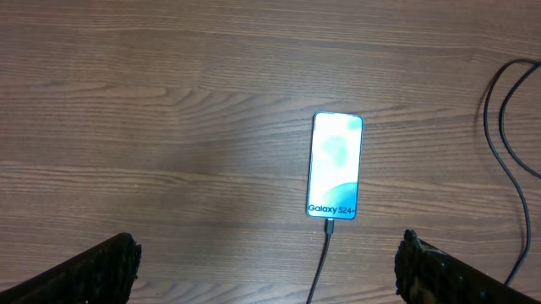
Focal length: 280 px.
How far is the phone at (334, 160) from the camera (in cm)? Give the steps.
Actual size: about 15.8 cm
Edge pixels: (330, 218), (339, 113)
Size in the image = sqrt((339 - 330)^2 + (218 - 113)^2) = 105 px
Depth = focal length * actual size / size in the image = 280 * 15.8 / 105 = 42.1 cm
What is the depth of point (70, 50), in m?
0.40
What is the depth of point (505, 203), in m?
0.44
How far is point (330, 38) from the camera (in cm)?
42.6
